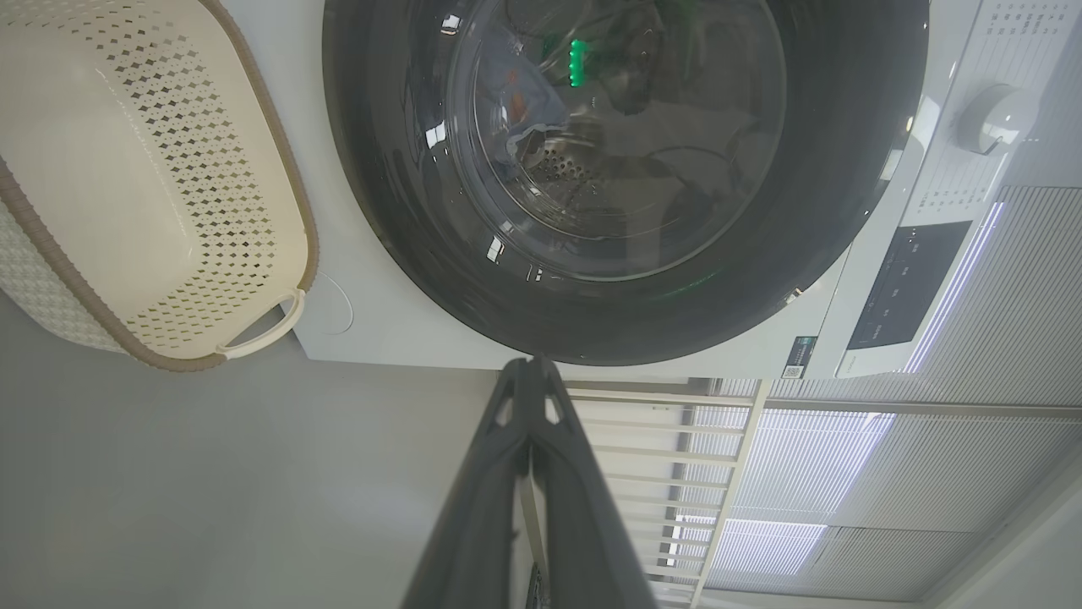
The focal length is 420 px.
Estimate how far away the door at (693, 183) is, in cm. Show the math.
Actual size: about 44.0 cm
Edge pixels: (349, 183), (880, 183)
Size in the image = 880 - 349 = 531 px
Depth = focal length * actual size / size in the image = 420 * 44.0 / 531 = 34.8 cm
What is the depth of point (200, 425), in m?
0.440
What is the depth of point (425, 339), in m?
0.519
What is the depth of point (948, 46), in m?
0.279
